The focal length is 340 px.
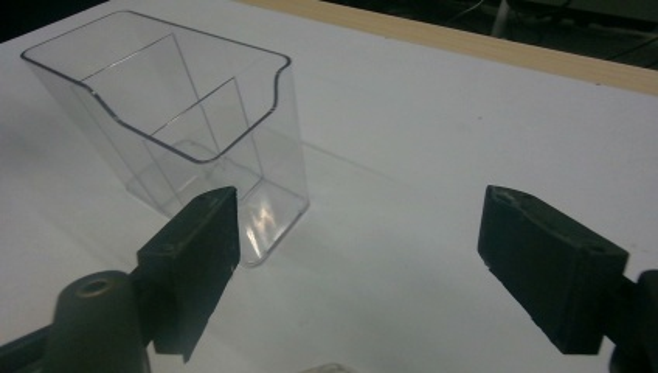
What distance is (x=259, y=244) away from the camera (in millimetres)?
194

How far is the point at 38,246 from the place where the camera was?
8.34 inches

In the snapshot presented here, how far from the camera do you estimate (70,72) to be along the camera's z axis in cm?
18.3

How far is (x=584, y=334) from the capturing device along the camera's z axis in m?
0.068

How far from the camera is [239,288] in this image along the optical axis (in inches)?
7.36

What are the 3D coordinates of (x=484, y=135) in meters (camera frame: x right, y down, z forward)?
(0.118, -0.038, 0.254)

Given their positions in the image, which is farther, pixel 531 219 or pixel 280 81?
pixel 280 81

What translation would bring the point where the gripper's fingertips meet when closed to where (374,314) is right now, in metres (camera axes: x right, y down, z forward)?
(0.015, 0.060, 0.061)

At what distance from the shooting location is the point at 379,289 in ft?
0.597

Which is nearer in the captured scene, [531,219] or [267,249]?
[531,219]

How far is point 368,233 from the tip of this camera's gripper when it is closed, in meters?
0.096

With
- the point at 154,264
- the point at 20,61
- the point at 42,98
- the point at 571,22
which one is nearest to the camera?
the point at 154,264

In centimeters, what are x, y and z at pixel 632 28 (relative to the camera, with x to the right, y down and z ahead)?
(125.5, -64.8, 138.8)

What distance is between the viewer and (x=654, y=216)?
0.655 feet

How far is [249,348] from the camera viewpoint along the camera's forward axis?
0.166m

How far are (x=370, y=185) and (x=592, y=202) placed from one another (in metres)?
0.138

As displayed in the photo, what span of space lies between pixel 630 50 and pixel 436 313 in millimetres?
1763

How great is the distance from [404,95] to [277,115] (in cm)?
17.5

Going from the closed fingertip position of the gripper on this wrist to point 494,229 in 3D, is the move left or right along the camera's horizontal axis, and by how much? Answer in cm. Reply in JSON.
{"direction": "right", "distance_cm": 3.7}

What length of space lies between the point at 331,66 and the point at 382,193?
0.549 feet

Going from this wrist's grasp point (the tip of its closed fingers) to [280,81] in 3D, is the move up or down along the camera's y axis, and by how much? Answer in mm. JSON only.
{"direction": "up", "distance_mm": 51}

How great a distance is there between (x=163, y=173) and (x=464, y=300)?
0.162 metres

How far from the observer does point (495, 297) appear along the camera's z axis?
175mm

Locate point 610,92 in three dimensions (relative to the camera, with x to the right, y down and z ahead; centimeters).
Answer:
(23.4, -7.8, 27.8)

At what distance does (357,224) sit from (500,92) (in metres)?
0.183

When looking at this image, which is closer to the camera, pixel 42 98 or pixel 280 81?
pixel 280 81

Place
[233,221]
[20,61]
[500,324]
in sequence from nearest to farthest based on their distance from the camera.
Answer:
[233,221] → [500,324] → [20,61]
